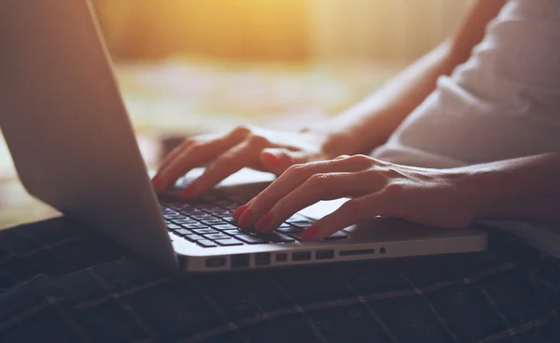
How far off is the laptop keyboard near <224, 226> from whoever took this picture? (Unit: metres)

I'd estimate 0.813 m.

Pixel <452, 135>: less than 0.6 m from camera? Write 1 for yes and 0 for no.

0

